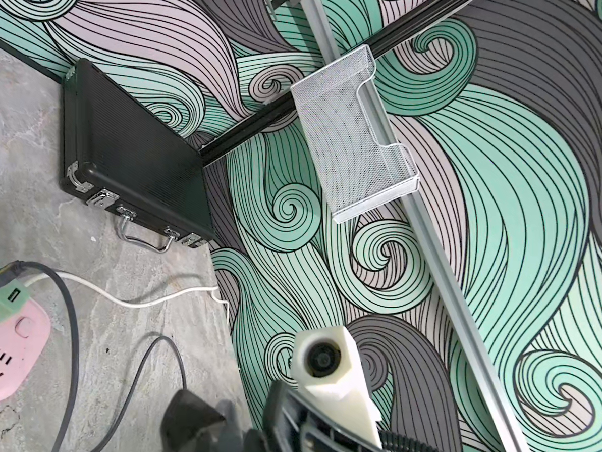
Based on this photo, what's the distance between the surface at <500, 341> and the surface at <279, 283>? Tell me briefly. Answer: roughly 38.9 centimetres
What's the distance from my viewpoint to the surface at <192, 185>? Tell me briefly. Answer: About 63.7 centimetres.
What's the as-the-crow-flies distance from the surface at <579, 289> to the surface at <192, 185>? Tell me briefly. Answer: Just about 64.0 centimetres.
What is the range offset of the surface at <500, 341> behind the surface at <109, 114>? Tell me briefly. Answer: About 14.0 centimetres further away.
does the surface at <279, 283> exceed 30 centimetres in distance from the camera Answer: Yep
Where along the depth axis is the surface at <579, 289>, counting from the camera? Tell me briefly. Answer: Roughly 60.5 centimetres from the viewpoint.
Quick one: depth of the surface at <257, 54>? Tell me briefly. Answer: 67.7 centimetres from the camera.
